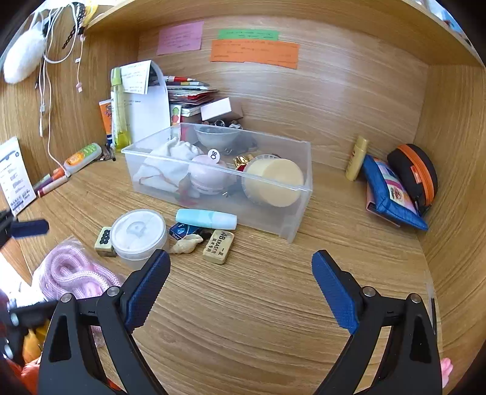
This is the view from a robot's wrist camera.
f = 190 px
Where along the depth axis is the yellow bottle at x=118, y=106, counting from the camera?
0.329 m
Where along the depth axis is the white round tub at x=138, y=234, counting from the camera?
0.169 m
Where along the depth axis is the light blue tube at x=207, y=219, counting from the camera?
0.209 m
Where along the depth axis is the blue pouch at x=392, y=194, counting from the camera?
0.223 m
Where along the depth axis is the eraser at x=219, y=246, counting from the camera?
0.191 m
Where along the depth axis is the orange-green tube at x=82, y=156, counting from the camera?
0.316 m
